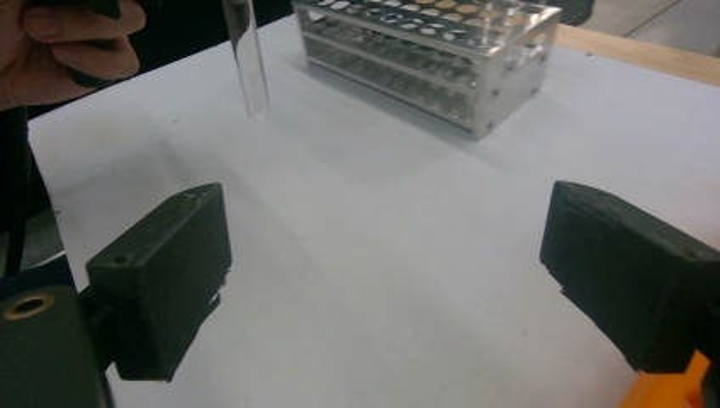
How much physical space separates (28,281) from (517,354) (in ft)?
1.344

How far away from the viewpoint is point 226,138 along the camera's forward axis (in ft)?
1.166

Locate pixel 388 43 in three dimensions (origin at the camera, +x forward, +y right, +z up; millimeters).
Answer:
(345, 27, 150)

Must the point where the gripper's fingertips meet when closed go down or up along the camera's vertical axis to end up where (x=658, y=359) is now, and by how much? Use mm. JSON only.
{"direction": "down", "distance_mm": 23}

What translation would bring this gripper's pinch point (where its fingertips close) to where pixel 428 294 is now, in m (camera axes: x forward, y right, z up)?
(0.106, 0.032, -0.047)

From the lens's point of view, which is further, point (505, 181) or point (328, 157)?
point (328, 157)

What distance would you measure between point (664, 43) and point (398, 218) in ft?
7.018

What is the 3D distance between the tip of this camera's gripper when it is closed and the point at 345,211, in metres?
0.160

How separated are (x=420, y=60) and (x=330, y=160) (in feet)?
0.385

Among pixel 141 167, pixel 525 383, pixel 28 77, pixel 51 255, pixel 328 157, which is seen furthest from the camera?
pixel 51 255

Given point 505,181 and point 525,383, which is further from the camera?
point 505,181

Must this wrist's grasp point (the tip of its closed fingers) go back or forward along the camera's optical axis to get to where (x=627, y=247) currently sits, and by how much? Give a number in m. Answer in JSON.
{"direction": "back", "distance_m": 0.040}

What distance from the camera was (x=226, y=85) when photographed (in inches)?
16.90

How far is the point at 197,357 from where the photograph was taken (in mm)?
208

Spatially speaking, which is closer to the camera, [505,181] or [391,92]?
[505,181]

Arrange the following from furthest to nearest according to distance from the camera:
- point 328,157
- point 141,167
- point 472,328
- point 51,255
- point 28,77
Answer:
point 51,255 → point 141,167 → point 328,157 → point 28,77 → point 472,328

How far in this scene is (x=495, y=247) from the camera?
235 mm

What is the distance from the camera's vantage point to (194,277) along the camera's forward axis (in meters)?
0.076

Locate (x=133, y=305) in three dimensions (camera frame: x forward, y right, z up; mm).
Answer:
(62, -38, -17)

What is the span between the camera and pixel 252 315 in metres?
0.223

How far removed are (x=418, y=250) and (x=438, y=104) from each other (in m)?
0.148

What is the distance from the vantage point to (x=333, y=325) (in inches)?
8.34

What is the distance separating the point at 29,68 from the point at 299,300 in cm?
21.3

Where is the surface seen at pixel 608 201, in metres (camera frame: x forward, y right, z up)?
(0.080, 0.054, 0.000)

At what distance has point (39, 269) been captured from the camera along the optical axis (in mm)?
348

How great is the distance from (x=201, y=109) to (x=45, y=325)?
0.384 meters

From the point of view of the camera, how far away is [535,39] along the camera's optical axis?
0.960 feet
